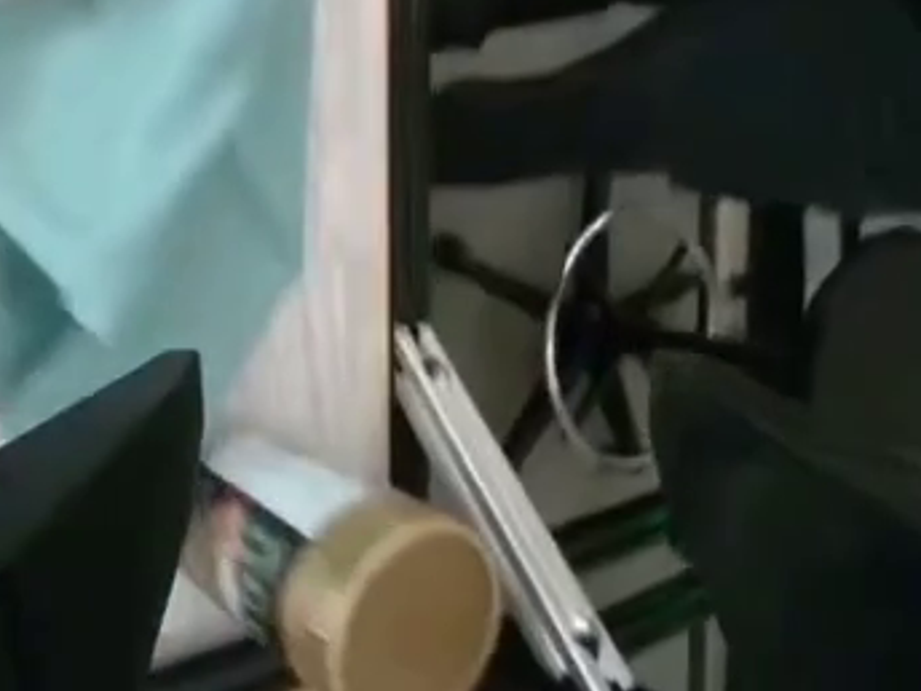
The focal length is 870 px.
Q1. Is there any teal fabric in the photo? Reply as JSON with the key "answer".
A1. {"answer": "yes"}

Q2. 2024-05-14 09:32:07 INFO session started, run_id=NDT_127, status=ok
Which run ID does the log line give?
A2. The run ID in the log line is NDT_127.

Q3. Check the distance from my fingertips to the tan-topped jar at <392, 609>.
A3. About 14.6 cm straight-line.

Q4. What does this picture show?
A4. A blurry close-up shows dark gripper fingers around a tan-lidded container at the edge of a light wooden surface with teal cloth on it, beside a metal bar and a wheeled chair base on the floor.

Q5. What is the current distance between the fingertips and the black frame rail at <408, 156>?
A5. The fingertips are 25.7 cm from the black frame rail at <408, 156>.

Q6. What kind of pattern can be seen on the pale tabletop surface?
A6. Faint wood grain streaks

